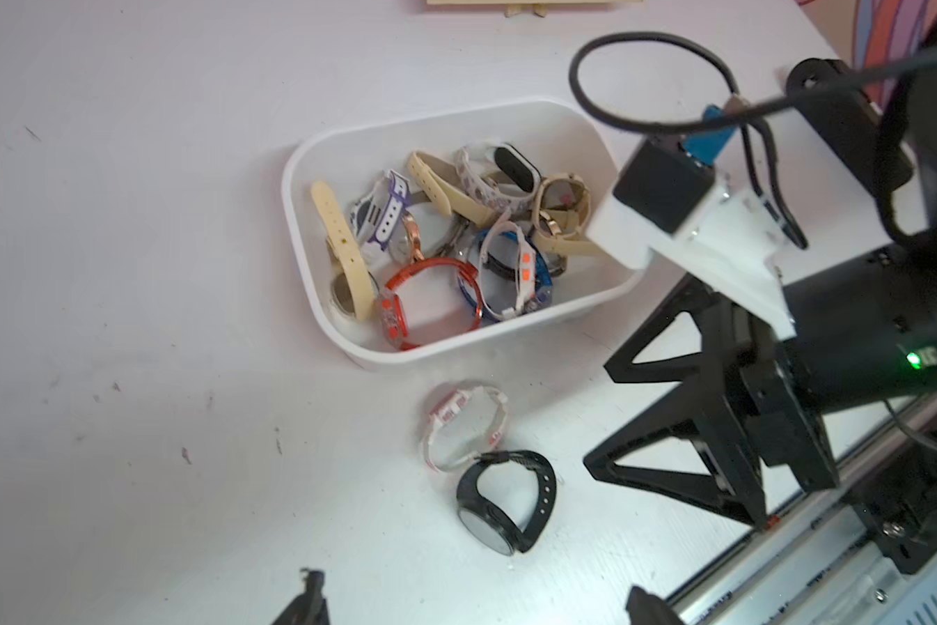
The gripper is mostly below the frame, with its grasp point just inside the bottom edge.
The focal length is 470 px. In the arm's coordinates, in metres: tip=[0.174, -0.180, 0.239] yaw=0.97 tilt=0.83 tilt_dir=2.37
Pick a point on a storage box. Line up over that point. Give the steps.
Storage box: pixel (293, 219)
Where the gripper would land: (409, 564)
Gap right in the picture: about -0.085 m
Gap up in the picture: about 0.193 m
Picture right, in the arm's axes = (cos(yaw), sin(yaw)) = (cos(0.97), sin(0.97)) = (0.565, 0.825)
Picture up, in the arm's axes = (-sin(yaw), cos(yaw)) = (-0.825, 0.565)
Move = gap right * picture right + gap up * picture up = -0.085 * (0.565, 0.825) + 0.193 * (-0.825, 0.565) = (-0.207, 0.039) m
New position = tip + move = (0.174, -0.180) + (-0.207, 0.039) = (-0.033, -0.141) m
Distance to move = sqrt((-0.207)^2 + 0.039^2) = 0.211 m
Lined up to begin with (within 0.02 m)? 0.211 >= 0.02, so no
